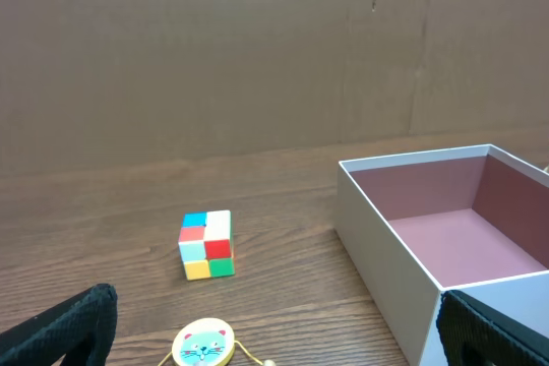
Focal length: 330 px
What's the left-right separation from the fingertips to the box at column 458, row 220 (cm)? Use a full sentence.
The horizontal offset in the image from the tool tip to the box at column 458, row 220 is 22.4 centimetres right.
What's the left-right separation from the fingertips to the cube at column 204, row 234 (cm)? Use a full sentence.
The horizontal offset in the image from the tool tip to the cube at column 204, row 234 is 7.3 centimetres left.
How far must the end effector move forward until its tips are level with the box at column 458, row 220 (cm)? Use a full sentence.
Moving straight along its axis, the tool tip reaches the level of the box at column 458, row 220 after 28.0 centimetres.
find the forward offset of the cube at column 204, row 234 from the fingertips along the gripper's pointing direction
Report lengths in cm. Use a full sentence.
Projected onto the approach axis, the distance from the fingertips to the cube at column 204, row 234 comes to 19.7 centimetres.
